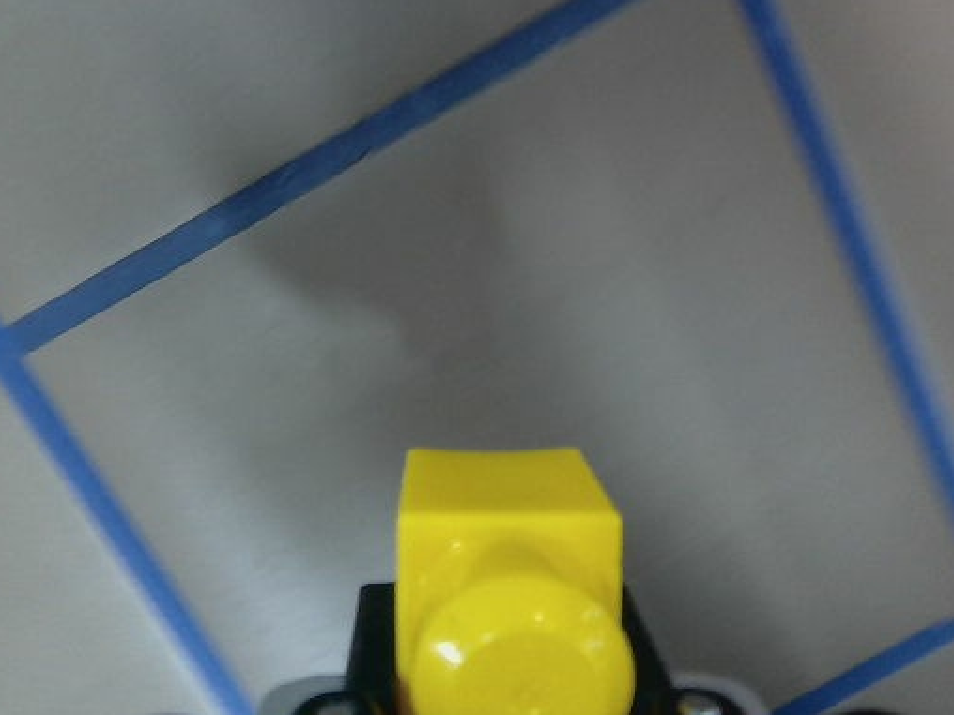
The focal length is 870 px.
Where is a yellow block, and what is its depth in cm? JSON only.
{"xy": [515, 667], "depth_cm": 10.9}
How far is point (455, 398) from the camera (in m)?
0.272
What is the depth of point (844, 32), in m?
0.258
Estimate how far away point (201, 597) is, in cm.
27.9
